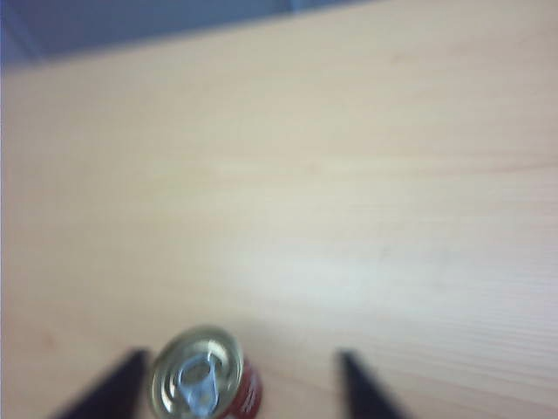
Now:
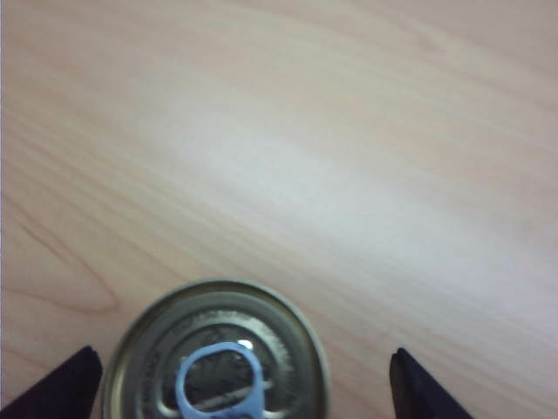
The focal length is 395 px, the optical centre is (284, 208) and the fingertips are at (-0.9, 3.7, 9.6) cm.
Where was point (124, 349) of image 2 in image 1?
[157, 362]
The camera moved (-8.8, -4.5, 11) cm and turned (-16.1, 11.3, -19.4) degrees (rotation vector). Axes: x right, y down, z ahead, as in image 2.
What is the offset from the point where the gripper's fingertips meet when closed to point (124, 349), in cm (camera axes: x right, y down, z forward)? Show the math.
In image 1: (157, 362)
Lens distortion: small
With the camera's turn undone = (157, 362) rotated by (16.1, -11.3, 19.4) degrees = (46, 189)
Shift in y = 189 - 349 = -160 px
Pixels from centre = 189 - 208 = -19 px
Depth = (focal length * move down - pixels from centre * move ahead) / shift = (395 * (-4.5) - (-19) * 11) / (-160) = (-1777.5 - (-209)) / (-160) = -1568.5 / (-160) = 9.8 cm
Right of the camera = (x - centre x) * depth / focal length = (124 - 284) * 9.8 / 395 = -4.0 cm
Down from the camera = (y - centre y) * depth / focal length = (349 - 208) * 9.8 / 395 = 3.5 cm
From the fingertips = (right, down, depth) - fingertips = (-4.0, 3.5, 9.8) - (-0.9, 3.7, 9.6) = (-3.1, -0.2, 0.2) cm
Between the fingers? maybe
